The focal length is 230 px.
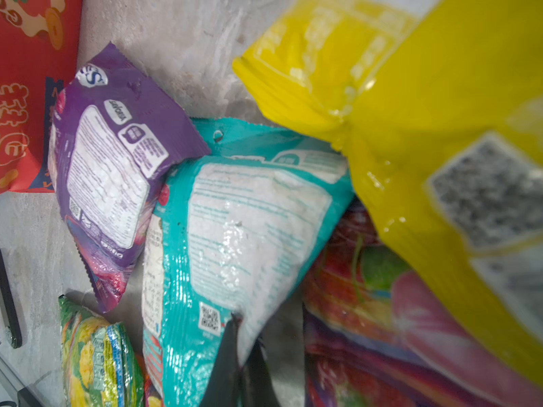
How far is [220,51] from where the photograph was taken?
129 mm

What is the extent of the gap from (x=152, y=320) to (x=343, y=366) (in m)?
0.091

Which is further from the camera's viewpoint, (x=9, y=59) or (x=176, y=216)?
(x=9, y=59)

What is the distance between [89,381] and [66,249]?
0.141 meters

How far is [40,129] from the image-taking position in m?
0.164

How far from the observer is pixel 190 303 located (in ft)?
0.320

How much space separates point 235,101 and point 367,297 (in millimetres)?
109

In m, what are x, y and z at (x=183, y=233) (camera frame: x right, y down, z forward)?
(-0.040, 0.012, 0.097)

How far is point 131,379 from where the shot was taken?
6.13 inches

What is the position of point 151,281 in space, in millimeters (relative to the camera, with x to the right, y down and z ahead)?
(-63, 38, 112)

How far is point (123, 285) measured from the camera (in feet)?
0.486

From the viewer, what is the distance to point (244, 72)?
84mm

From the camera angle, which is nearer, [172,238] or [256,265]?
[256,265]

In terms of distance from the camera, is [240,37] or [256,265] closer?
[256,265]

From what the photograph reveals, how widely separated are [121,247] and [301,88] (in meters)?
0.125

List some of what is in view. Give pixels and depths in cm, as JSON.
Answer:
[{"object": "teal packet", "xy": [249, 229], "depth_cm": 8.0}, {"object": "yellow packet", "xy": [426, 105], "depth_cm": 4.7}, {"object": "lighter purple packet", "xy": [109, 158], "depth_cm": 10.8}]

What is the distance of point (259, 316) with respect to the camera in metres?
0.079

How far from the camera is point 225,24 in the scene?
0.413 ft
